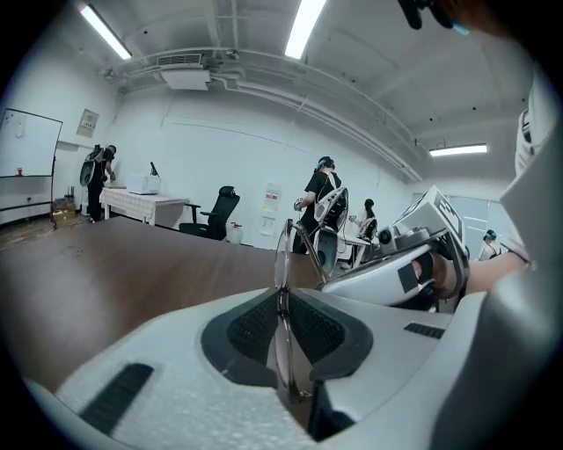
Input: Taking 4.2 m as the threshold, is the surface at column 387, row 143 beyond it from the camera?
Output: No.
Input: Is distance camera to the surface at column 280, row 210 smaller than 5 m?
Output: Yes.
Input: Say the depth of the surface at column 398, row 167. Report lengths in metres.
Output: 2.53 m.
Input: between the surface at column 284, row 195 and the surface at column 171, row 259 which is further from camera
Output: The surface at column 284, row 195.
